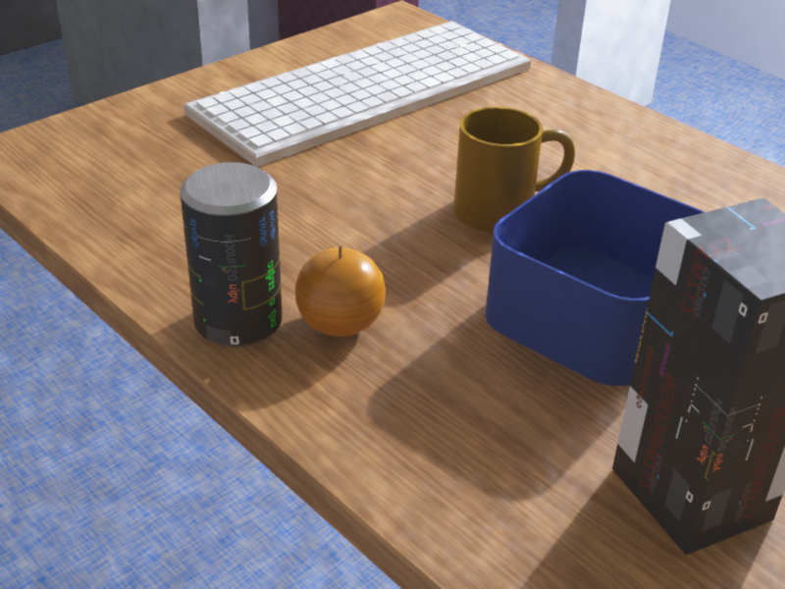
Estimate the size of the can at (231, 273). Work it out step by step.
Physical size ≈ 13.2 cm
Endpoints: (227, 162), (235, 345)
Size in pixels = √((235 − 227)² + (345 − 162)²) = 183 px
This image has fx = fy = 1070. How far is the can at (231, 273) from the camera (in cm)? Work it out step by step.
Depth = focal length × physical size ÷ size in pixels = 1070 × 13.2 ÷ 183 = 77.2 cm
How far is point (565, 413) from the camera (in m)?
0.74
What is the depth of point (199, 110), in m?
1.05
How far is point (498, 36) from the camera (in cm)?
344.1
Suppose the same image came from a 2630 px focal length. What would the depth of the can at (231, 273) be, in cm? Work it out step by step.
Depth = focal length × physical size ÷ size in pixels = 2630 × 13.2 ÷ 183 = 189.7 cm
